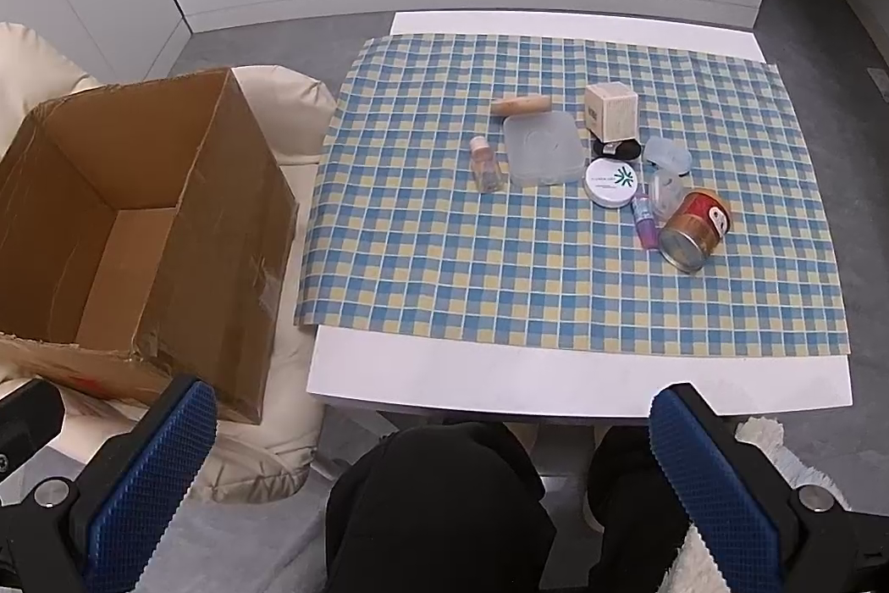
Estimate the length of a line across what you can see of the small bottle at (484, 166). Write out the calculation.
True span: about 6.4 cm
Endpoints: (475, 136), (492, 192)
Apparent span = sqrt((492 - 475)^2 + (192 - 136)^2) = 59 px
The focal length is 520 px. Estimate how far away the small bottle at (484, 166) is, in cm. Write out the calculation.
Distance from the camera = focal length * true span / apparent span = 520 * 6.4 / 59 = 56.4 cm
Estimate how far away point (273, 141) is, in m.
0.632
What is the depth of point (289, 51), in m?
1.417
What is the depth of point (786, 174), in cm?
51.4
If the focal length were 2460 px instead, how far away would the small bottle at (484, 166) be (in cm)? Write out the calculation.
Distance from the camera = focal length * true span / apparent span = 2460 * 6.4 / 59 = 266.8 cm
